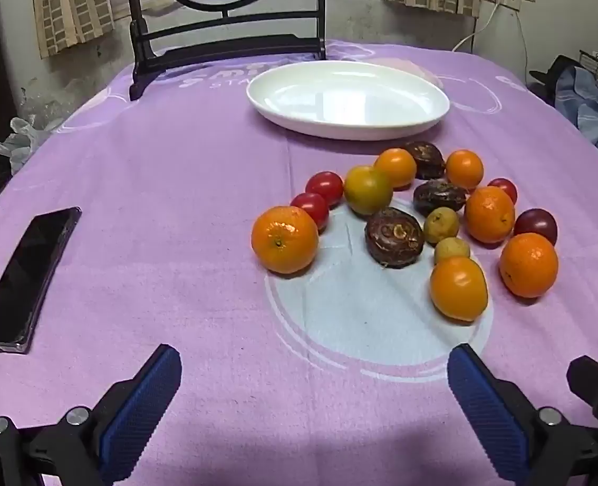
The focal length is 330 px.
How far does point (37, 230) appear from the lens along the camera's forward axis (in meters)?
0.251

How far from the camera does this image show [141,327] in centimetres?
18.7

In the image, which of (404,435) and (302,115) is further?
(302,115)

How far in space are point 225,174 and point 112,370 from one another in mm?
198

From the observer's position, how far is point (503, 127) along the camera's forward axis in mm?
361

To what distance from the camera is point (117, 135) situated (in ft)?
1.229

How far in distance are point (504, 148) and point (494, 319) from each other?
0.253 metres

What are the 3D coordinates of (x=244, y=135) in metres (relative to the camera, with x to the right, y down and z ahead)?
(-0.061, -0.120, 0.345)

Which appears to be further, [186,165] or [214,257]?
[186,165]

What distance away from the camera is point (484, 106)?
40.1 cm

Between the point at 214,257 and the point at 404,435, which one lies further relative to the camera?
the point at 214,257

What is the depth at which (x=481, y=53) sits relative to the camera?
39.02 inches

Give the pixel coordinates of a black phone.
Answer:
(28,279)

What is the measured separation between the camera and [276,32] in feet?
3.300

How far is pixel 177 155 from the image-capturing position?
1.063ft

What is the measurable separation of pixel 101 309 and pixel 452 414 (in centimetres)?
23.3

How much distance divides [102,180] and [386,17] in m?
1.129

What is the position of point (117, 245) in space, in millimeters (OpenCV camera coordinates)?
(-150, 1, 238)

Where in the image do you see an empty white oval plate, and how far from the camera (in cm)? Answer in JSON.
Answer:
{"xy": [296, 119], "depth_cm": 29.7}
